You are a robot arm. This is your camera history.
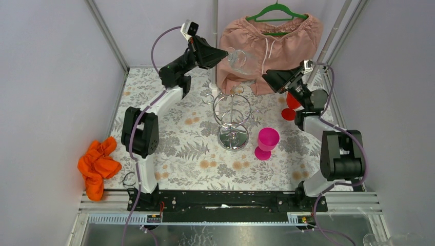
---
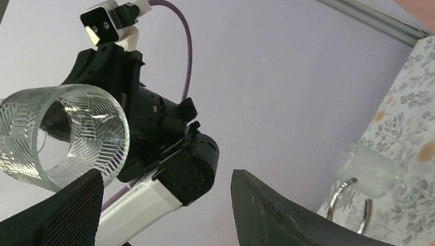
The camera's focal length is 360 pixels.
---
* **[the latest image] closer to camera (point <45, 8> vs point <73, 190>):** point <73, 190>
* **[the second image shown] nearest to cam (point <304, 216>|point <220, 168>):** point <304, 216>
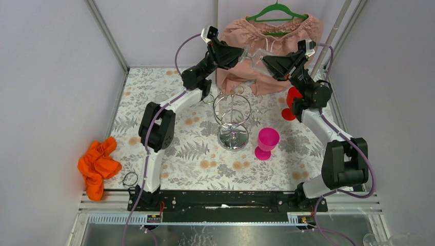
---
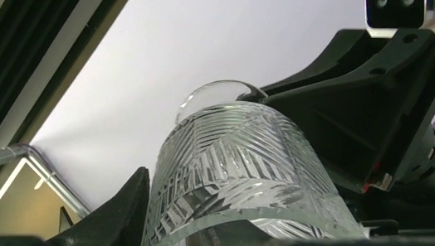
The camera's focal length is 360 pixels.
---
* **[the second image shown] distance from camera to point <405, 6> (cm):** 31
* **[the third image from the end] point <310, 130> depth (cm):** 90
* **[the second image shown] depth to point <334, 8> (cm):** 88
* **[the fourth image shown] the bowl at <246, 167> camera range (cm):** 10
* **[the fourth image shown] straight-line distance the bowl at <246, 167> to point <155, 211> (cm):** 3
